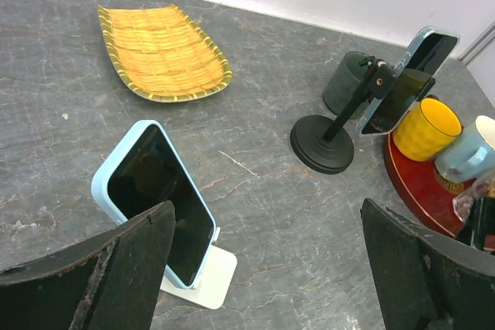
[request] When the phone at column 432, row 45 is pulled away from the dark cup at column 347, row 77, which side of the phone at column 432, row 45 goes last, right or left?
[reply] left
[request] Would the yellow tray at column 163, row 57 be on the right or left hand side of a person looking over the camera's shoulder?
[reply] left
